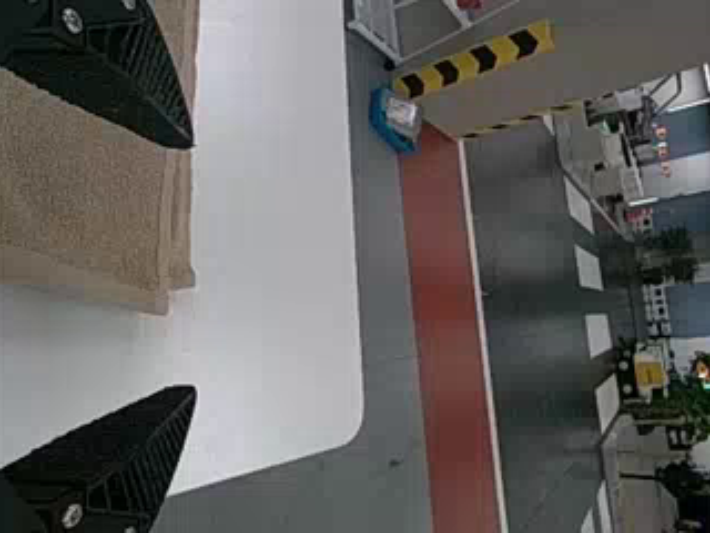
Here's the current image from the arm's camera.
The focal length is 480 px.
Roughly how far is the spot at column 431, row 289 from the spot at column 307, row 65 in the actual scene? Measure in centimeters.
204.6 centimeters.
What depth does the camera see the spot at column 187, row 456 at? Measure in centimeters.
34.2 centimeters.
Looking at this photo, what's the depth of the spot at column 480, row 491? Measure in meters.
2.622 meters.
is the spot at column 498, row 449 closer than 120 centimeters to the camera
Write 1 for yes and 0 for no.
0
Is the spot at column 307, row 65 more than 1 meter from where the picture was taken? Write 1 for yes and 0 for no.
0
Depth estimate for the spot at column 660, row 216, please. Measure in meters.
12.482 meters.
